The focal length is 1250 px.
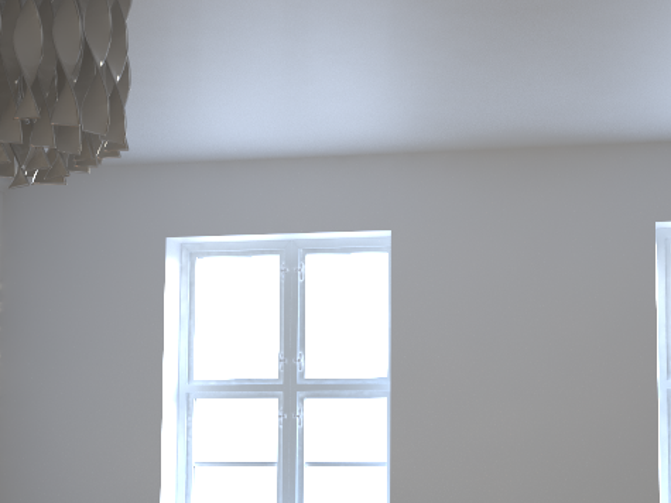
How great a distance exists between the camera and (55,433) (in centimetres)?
665

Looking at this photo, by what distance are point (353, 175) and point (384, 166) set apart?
168mm

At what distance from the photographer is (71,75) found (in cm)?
174

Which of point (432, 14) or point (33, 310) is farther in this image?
point (33, 310)

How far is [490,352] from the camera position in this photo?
239 inches

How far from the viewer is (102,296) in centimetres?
669

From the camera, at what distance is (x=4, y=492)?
668 cm

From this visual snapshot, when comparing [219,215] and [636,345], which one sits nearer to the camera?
[636,345]

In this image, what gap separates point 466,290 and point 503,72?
5.00ft

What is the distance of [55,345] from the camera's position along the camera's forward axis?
6721mm

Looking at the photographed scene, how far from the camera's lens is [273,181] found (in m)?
6.52

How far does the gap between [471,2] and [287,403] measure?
2965 mm

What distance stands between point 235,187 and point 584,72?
2.27 meters

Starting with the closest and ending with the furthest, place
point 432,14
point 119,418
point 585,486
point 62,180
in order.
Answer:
point 62,180
point 432,14
point 585,486
point 119,418

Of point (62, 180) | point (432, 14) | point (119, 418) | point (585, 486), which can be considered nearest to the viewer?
point (62, 180)

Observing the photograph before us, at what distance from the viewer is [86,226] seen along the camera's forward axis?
267 inches

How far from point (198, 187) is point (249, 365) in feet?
3.17

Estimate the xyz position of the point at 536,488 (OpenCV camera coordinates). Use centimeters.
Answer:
(96, 114, 592)

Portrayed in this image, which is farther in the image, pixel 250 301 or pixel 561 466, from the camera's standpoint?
pixel 250 301

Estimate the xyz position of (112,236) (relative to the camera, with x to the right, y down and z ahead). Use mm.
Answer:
(-1160, -73, 6720)

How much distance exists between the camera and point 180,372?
6.72m

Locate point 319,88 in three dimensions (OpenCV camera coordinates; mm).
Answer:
(-59, -665, 5203)

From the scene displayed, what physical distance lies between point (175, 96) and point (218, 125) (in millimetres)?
484
